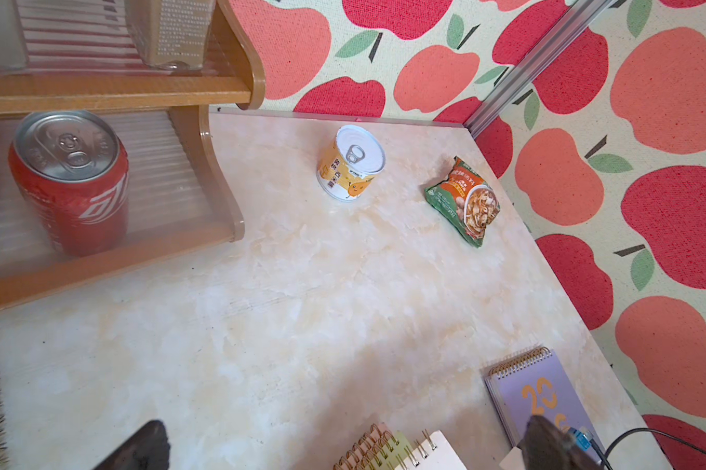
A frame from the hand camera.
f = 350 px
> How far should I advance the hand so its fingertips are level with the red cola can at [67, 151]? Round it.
16 cm
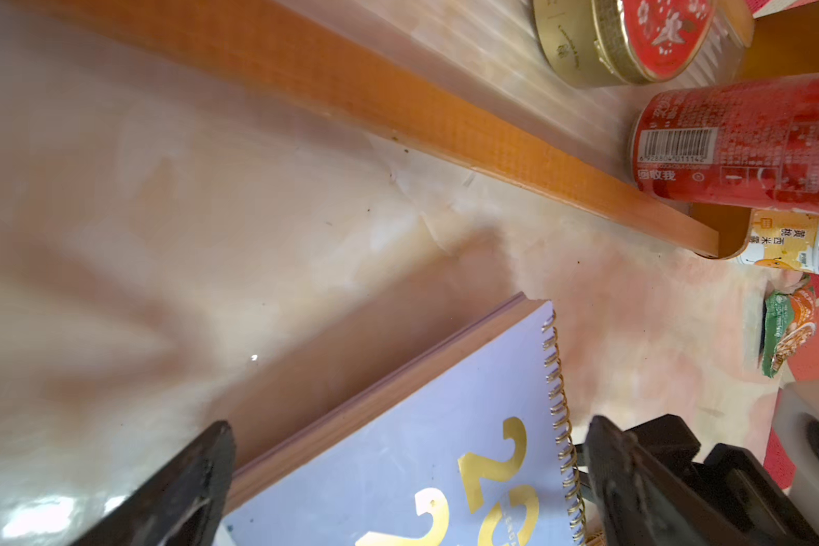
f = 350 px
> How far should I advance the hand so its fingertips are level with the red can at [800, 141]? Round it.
10 cm
